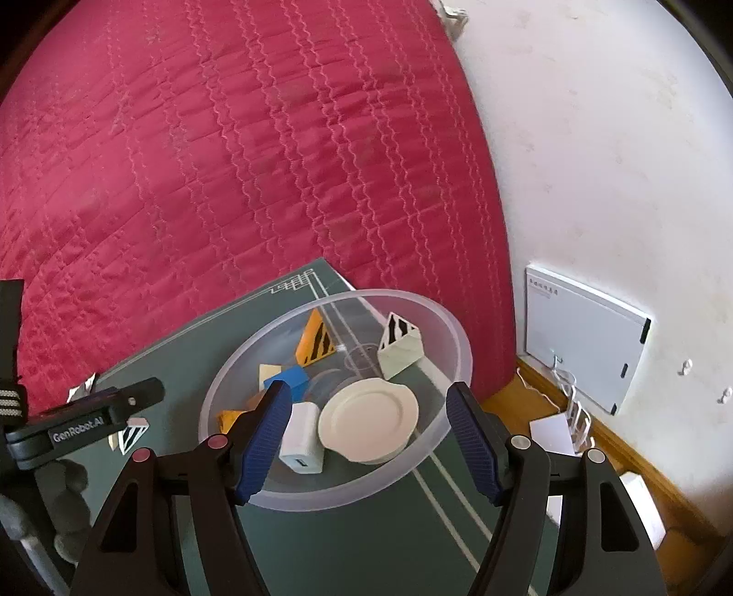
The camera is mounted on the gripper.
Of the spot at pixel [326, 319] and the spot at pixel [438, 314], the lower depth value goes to the spot at pixel [438, 314].
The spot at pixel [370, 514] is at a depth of 0.134 m.
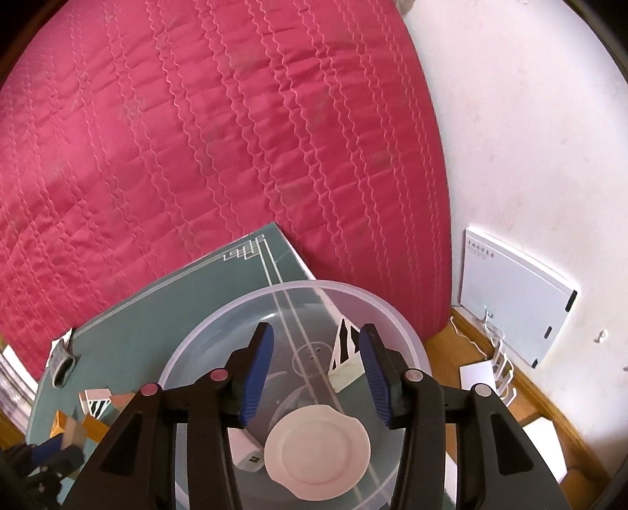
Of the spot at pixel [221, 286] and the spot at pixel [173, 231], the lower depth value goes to the spot at pixel [221, 286].
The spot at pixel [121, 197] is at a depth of 0.358 m.
